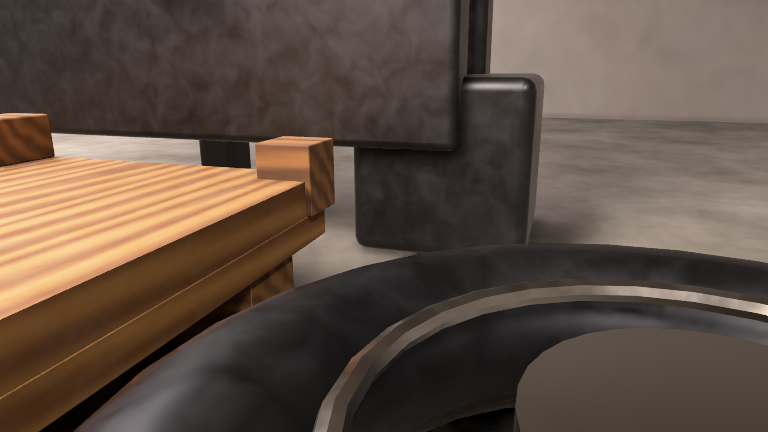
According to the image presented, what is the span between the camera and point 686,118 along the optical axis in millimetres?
4079

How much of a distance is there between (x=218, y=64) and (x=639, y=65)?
376.8 centimetres

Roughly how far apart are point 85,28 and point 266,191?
836 mm

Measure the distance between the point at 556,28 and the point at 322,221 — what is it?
383.5 centimetres

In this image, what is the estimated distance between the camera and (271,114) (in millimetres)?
1206

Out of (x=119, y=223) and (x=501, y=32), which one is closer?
(x=119, y=223)

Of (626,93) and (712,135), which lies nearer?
(712,135)

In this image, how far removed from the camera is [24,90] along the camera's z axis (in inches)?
55.62

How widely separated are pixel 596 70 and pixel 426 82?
11.753 ft

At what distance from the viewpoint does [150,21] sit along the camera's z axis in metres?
1.241

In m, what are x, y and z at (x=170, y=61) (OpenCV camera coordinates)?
(-0.495, -0.358, 1.252)

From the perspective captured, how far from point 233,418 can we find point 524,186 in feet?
2.904

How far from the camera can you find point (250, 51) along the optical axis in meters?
1.182

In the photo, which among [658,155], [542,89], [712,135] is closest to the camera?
[542,89]

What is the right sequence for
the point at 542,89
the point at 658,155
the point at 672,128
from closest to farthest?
the point at 542,89 → the point at 658,155 → the point at 672,128

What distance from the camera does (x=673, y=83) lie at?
4.046m

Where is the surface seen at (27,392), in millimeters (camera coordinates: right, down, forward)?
(-289, 143, 437)

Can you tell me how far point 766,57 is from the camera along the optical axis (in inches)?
150.60

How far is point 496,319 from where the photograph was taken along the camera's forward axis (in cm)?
57.7

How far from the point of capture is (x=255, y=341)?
0.442 m

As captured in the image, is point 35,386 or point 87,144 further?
point 87,144

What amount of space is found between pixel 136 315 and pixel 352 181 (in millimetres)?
1510

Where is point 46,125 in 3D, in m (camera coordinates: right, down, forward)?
(-0.691, -0.185, 1.105)
